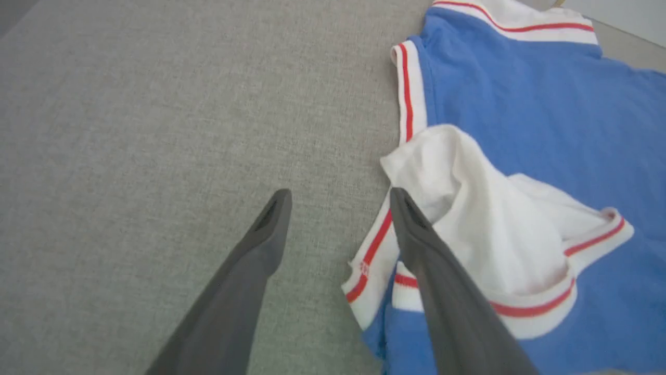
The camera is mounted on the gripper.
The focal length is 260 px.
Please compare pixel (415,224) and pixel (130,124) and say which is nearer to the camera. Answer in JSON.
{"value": "pixel (415,224)"}

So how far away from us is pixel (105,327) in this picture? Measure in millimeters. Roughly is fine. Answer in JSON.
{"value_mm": 115}

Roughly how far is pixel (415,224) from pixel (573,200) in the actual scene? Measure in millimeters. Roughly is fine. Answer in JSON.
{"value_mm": 132}

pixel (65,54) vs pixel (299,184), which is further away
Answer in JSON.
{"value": "pixel (65,54)"}

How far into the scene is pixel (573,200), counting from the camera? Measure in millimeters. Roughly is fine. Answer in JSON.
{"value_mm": 146}

